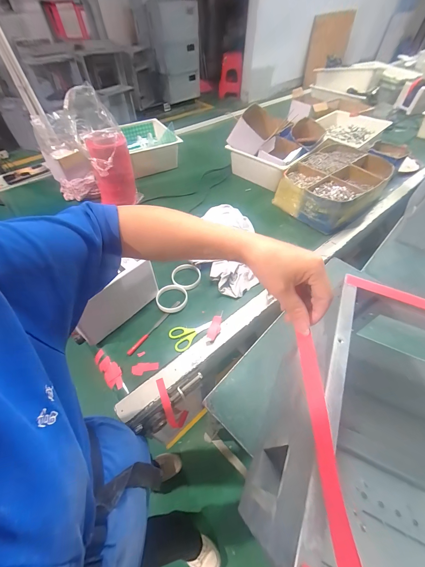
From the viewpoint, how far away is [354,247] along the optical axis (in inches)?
32.80

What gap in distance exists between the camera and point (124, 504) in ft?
1.088

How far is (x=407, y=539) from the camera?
1.292 ft

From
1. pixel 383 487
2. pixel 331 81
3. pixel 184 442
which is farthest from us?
pixel 331 81

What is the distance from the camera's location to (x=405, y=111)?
60.72 inches

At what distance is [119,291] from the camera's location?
21.54 inches

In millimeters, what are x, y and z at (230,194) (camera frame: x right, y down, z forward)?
(73, -370, 999)

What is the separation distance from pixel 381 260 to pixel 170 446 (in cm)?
114.3

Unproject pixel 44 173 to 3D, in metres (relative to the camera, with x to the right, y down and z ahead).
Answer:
(-0.735, -0.482, 1.055)

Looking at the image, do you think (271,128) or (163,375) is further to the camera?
(271,128)

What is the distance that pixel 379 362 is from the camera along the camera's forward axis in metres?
0.418

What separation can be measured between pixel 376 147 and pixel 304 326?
1161mm

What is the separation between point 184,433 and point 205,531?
33.2cm

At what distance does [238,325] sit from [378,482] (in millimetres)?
389

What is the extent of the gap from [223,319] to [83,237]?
421 mm

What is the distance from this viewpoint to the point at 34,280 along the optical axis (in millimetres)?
225

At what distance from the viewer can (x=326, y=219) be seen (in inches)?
31.43

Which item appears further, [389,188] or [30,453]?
[389,188]

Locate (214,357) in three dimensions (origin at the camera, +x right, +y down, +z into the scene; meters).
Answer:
(0.004, 0.181, 0.590)

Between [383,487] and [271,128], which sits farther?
[271,128]

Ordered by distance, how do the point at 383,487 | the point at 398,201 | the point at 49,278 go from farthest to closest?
1. the point at 398,201
2. the point at 383,487
3. the point at 49,278

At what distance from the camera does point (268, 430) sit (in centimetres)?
47.9

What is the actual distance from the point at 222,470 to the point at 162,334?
77.3 cm
